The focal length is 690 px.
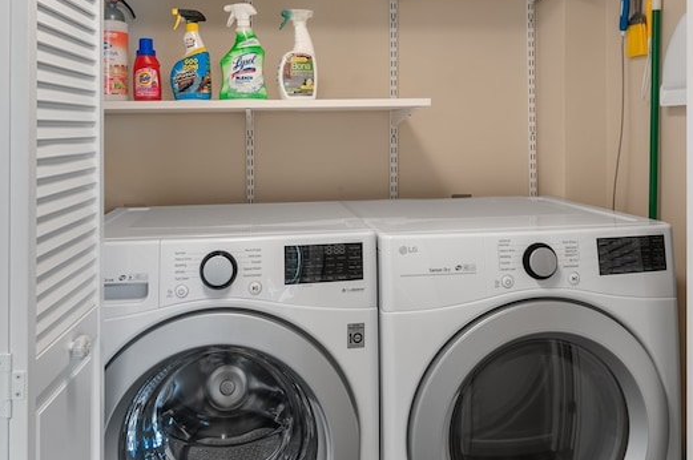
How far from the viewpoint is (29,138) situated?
0.96 m

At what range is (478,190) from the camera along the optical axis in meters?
2.41

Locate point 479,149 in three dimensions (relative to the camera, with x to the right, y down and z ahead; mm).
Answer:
(460, -279, 2394)

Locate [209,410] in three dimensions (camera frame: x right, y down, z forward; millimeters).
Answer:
(-315, 414, 1588)

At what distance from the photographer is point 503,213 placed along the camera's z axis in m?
1.88

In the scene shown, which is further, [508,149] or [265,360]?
[508,149]

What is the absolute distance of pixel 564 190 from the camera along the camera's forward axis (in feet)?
7.50

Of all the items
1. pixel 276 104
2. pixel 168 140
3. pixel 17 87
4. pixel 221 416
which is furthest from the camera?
pixel 168 140

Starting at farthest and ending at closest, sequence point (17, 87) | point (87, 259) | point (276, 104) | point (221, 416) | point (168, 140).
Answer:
point (168, 140) > point (276, 104) > point (221, 416) > point (87, 259) > point (17, 87)

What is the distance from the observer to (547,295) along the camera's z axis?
1554 mm

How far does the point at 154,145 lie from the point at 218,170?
8.7 inches

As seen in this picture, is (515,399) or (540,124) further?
(540,124)

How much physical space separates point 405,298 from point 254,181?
947 millimetres

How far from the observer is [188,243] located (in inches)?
57.8

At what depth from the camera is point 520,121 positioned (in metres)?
2.41

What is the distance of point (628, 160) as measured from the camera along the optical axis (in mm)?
2206

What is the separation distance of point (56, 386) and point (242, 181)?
1.26 m

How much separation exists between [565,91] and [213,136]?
117 cm

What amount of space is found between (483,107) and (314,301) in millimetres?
1189

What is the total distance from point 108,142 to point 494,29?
1.35 m

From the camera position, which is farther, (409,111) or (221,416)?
(409,111)

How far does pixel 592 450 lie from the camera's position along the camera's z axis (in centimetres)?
167

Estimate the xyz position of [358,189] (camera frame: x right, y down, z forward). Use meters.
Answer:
(0.04, -0.14, 2.35)
